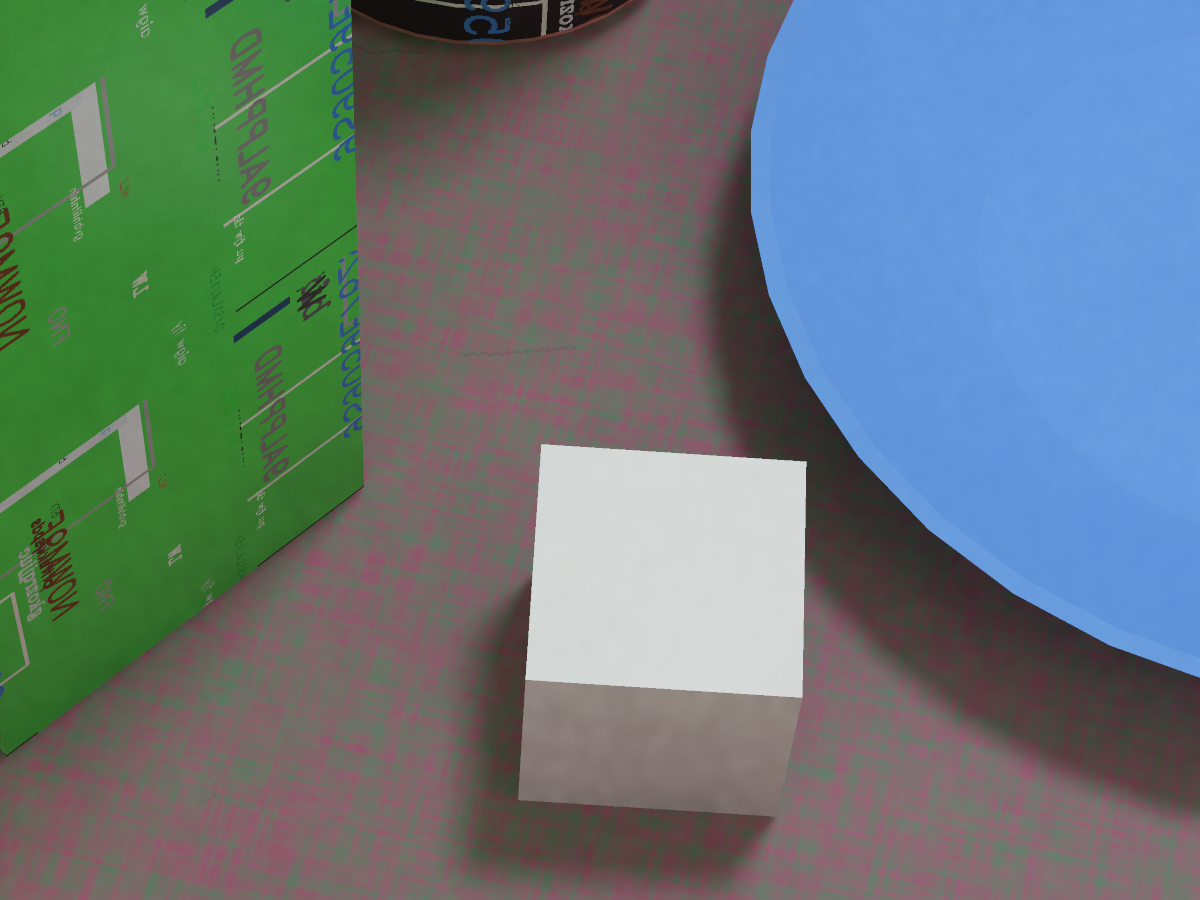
the spot at (1069, 10) vs the spot at (212, 6), which is further away
spot at (1069, 10)
What distance separates the cube @ (664, 630) from the camera, in mm?
433
The spot at (310, 58) is how far from the camera, in mm?
391
